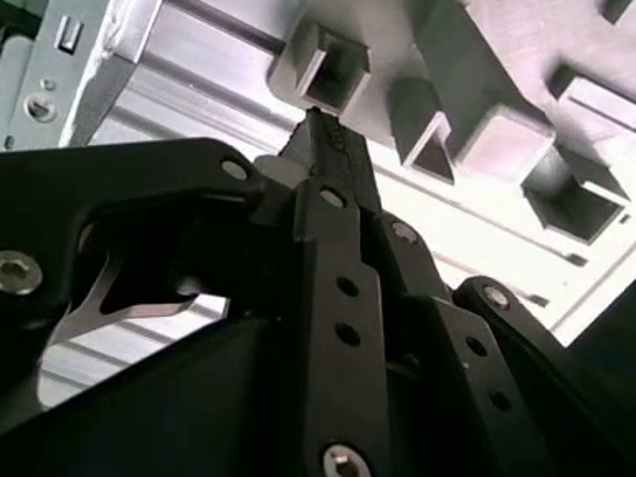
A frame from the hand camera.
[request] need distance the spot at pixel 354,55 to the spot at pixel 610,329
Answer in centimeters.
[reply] 133.8 cm.
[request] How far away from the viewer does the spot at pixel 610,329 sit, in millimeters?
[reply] 1488 mm.
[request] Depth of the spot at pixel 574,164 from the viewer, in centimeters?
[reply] 37.4 cm.
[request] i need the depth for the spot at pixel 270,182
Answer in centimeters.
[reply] 12.9 cm.
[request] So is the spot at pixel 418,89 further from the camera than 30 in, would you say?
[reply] No.
